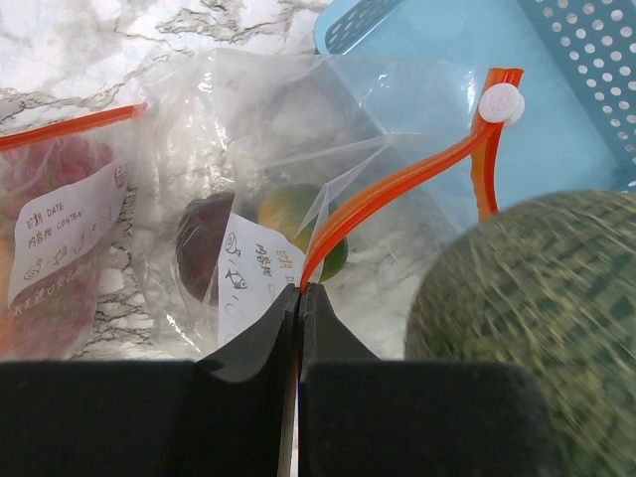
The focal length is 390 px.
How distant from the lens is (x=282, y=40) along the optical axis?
32.3cm

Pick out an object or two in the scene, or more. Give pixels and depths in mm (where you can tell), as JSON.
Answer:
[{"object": "white slider", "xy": [502, 102], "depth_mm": 138}, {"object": "bag", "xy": [298, 109], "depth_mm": 328}, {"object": "orange-and-green fruit", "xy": [298, 214]}, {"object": "melon", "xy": [527, 328]}, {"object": "dark purple fruit", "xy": [202, 238], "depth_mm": 319}]

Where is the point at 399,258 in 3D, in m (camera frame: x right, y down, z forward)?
(0.073, 0.014, 0.364)

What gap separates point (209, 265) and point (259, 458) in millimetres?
270

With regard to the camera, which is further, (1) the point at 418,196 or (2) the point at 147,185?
(1) the point at 418,196

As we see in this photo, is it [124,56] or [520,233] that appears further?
[124,56]

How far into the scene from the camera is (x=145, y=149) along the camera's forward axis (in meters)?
0.316

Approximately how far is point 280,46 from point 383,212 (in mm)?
166

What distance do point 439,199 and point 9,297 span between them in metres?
0.319

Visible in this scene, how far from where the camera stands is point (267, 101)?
327 mm

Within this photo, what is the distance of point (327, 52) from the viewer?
277 millimetres

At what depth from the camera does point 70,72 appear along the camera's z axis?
0.301m

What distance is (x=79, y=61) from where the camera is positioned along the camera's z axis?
0.301 m

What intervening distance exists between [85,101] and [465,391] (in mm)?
360

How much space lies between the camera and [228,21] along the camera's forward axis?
1.031ft

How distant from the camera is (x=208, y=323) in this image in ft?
1.099

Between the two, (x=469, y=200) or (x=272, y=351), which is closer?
(x=272, y=351)

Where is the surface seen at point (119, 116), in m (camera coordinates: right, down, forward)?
(-0.140, -0.088, 0.268)
